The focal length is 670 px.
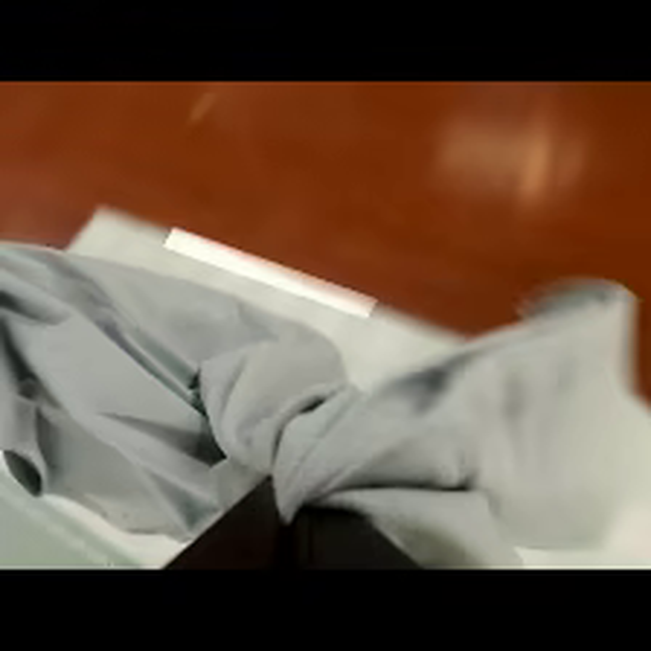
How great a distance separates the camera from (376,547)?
0.470 feet
